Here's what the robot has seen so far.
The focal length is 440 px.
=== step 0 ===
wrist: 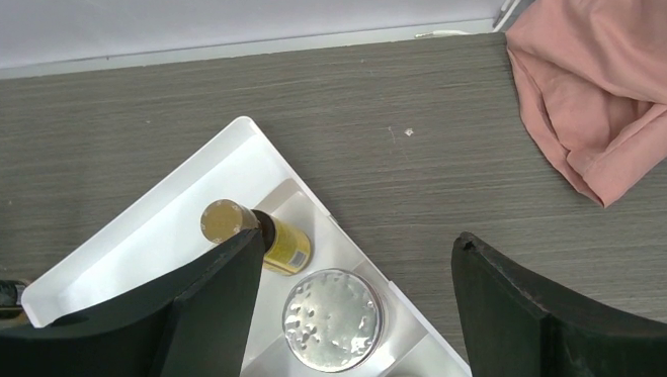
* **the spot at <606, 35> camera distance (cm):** 34
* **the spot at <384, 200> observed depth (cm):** 42
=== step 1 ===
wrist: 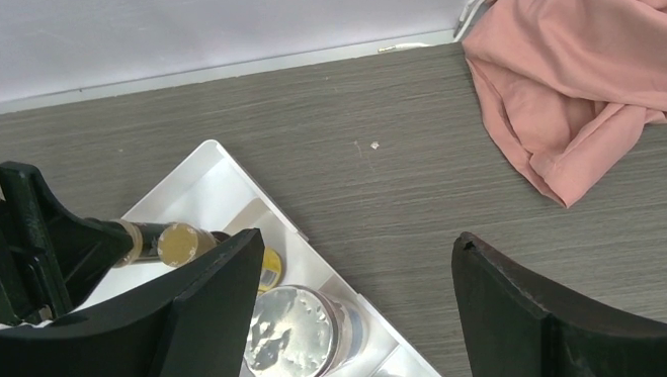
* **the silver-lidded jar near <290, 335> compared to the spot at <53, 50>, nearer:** silver-lidded jar near <290, 335>
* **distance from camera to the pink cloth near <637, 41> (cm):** 31
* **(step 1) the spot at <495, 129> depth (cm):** 41
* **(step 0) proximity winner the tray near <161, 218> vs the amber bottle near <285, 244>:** amber bottle
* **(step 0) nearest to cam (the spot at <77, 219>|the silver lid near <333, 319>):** silver lid near <333, 319>
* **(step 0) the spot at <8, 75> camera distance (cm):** 56
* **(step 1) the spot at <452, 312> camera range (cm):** 38
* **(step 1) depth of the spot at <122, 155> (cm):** 50
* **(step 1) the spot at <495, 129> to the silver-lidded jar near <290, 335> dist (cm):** 28
